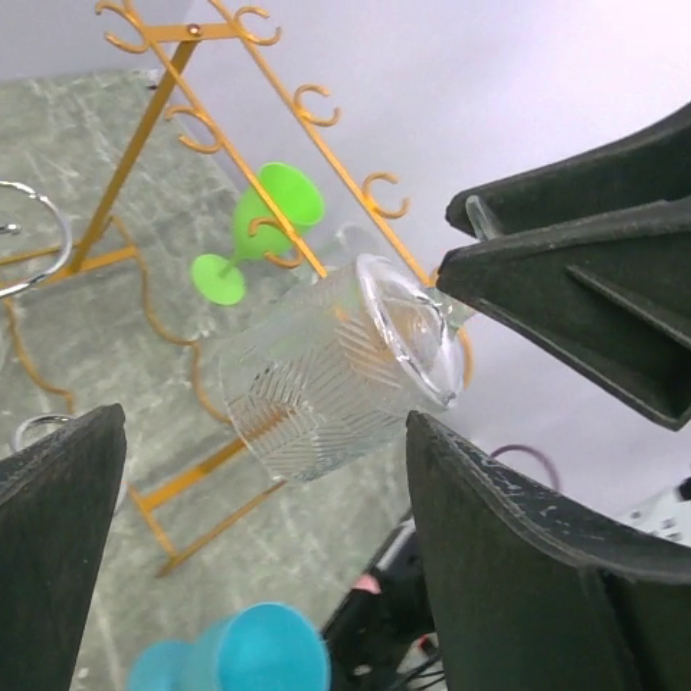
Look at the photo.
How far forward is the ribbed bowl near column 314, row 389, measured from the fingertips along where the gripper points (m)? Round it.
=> 0.05
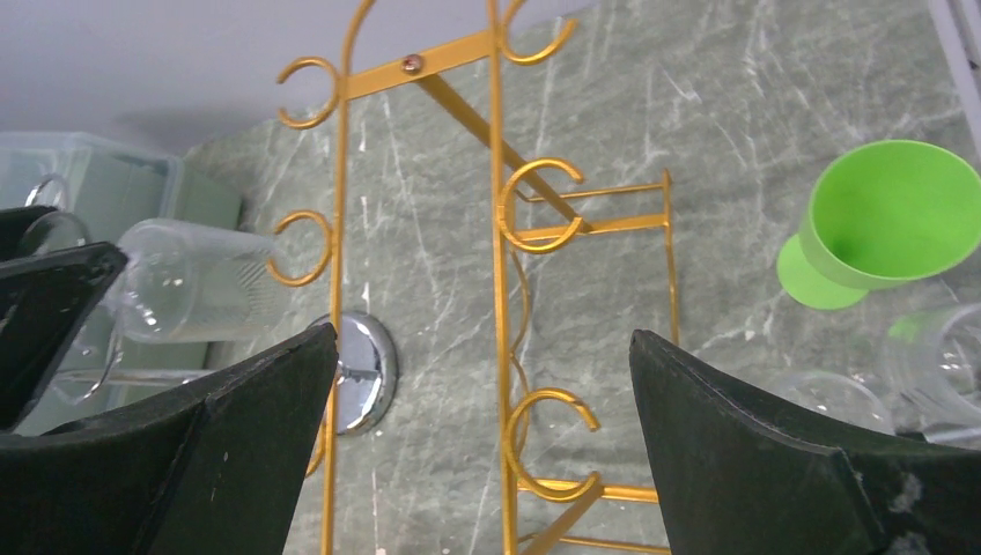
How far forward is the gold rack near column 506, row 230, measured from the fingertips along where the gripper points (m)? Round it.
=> 0.04
